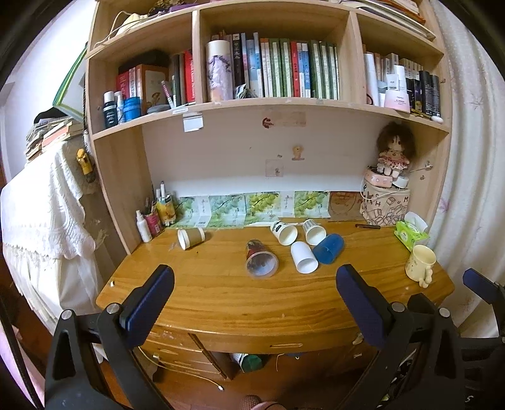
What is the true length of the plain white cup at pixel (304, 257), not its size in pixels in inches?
4.1
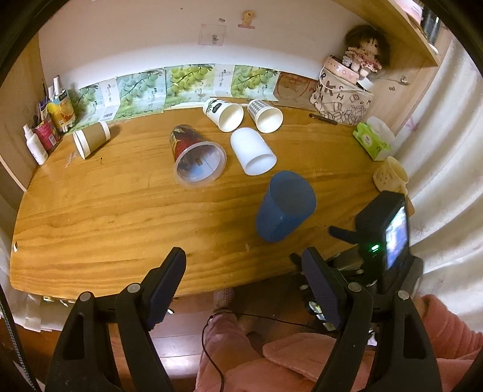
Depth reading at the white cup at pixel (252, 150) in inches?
12.7
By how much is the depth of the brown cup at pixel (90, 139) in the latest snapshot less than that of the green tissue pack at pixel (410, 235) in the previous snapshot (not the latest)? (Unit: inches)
9.0
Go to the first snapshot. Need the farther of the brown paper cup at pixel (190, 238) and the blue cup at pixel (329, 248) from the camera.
brown paper cup
